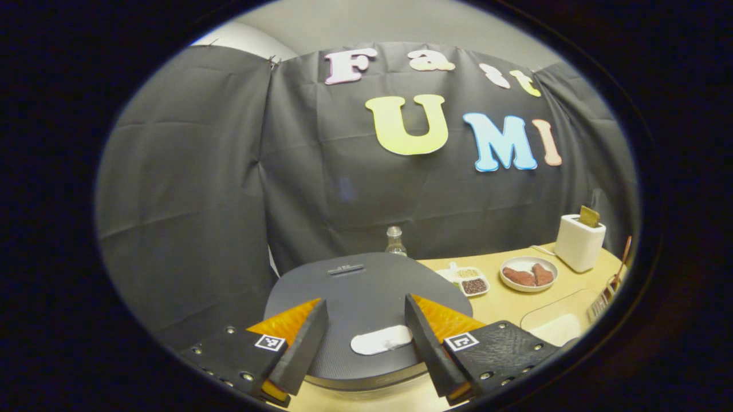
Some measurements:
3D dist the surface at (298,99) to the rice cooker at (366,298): 1011 millimetres.
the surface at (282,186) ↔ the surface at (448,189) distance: 716 millimetres.
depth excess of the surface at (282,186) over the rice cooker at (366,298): 585 millimetres.
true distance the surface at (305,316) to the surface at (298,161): 757 millimetres.
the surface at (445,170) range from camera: 650 millimetres.
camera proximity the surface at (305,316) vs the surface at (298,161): The surface at (305,316).
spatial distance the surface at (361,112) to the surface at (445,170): 448 millimetres.
